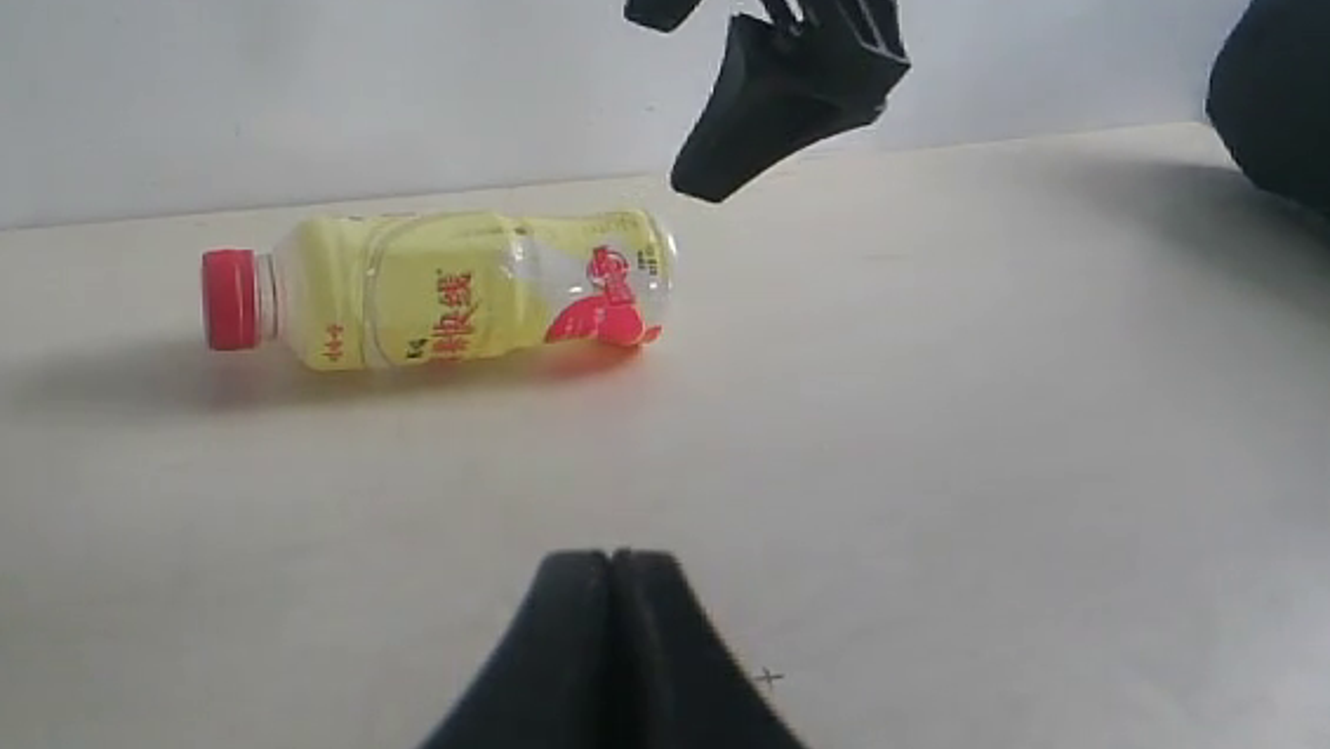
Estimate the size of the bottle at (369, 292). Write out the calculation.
True size ≈ 19.1 cm
Edges: (206, 302), (669, 275)
Size in pixels = √((669 - 206)² + (302 - 275)²) = 464 px
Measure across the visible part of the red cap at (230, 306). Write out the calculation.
True size ≈ 3.9 cm
Edges: (227, 250), (233, 348)
Size in pixels = √((233 - 227)² + (348 - 250)²) = 98 px
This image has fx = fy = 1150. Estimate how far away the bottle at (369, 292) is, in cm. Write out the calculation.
Depth = focal length × true size / size in pixels = 1150 × 19.1 / 464 = 47.3 cm
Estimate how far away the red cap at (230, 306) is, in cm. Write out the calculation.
Depth = focal length × true size / size in pixels = 1150 × 3.9 / 98 = 45.8 cm
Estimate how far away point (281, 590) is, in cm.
37.7
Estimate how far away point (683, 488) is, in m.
0.450
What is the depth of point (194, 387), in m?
0.472
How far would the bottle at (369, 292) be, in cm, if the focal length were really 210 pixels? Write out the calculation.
Depth = focal length × true size / size in pixels = 210 × 19.1 / 464 = 8.6 cm
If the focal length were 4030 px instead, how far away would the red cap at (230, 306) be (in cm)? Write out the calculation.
Depth = focal length × true size / size in pixels = 4030 × 3.9 / 98 = 160.4 cm
